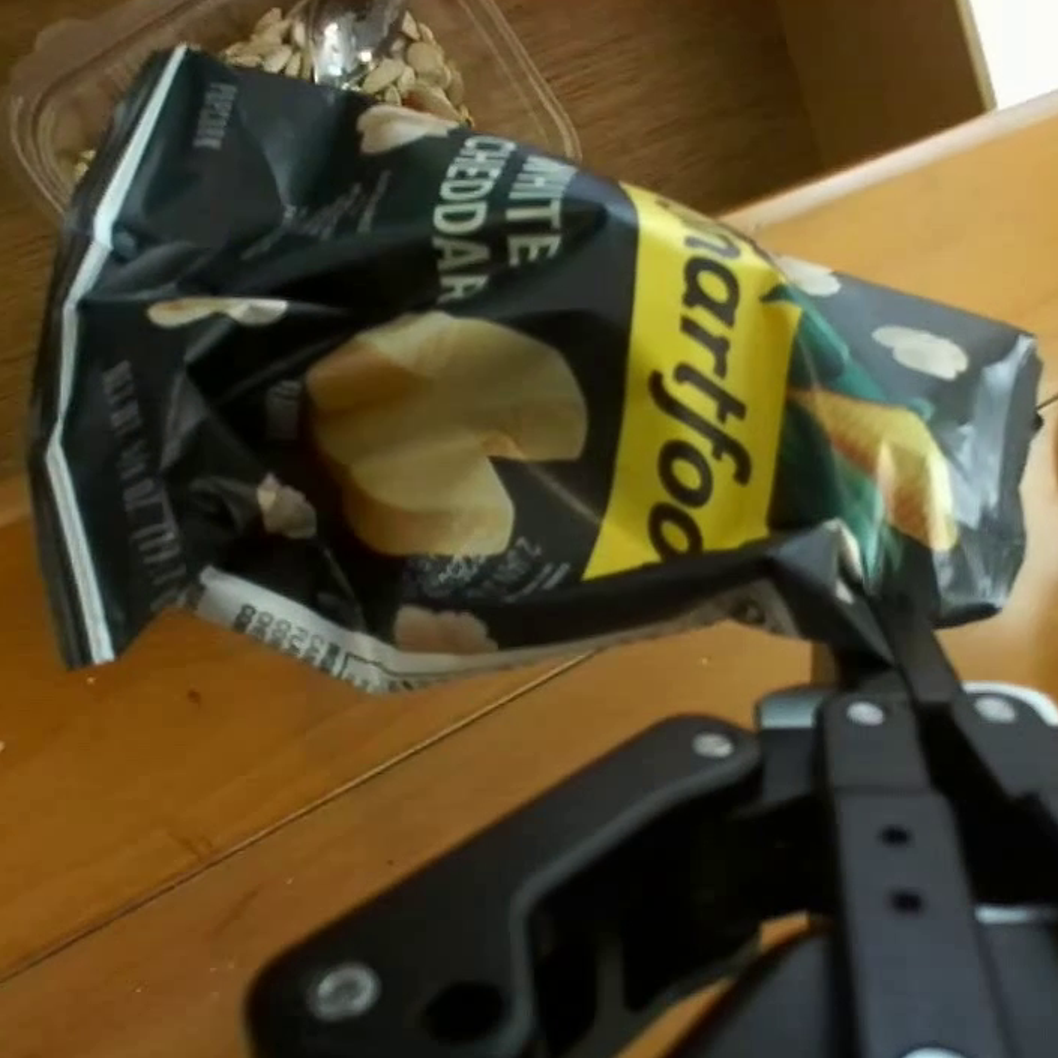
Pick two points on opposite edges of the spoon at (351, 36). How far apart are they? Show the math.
Actual size ≈ 3.1 cm
Edge pixels: (308, 36), (390, 36)
Apparent size = 390 − 308 = 82 px
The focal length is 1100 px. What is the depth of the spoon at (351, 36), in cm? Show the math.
Depth = focal length × actual size ÷ apparent size = 1100 × 3.1 ÷ 82 = 41.6 cm
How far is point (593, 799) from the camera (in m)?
0.11
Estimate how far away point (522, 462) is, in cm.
14.5
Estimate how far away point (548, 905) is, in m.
0.10
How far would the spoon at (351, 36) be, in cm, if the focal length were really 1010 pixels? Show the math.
Depth = focal length × actual size ÷ apparent size = 1010 × 3.1 ÷ 82 = 38.2 cm
